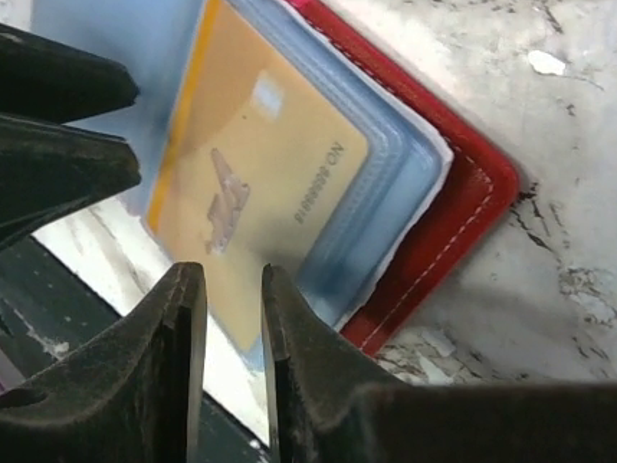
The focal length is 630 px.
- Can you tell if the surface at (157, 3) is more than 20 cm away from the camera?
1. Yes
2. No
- 2
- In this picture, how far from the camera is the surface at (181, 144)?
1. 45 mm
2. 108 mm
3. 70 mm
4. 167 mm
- 4
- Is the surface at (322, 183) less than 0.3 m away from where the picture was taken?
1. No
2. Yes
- 2
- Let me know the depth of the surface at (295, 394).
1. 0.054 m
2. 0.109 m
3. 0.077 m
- 3
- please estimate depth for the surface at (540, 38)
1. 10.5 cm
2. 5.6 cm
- 1
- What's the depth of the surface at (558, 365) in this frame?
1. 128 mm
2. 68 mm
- 1
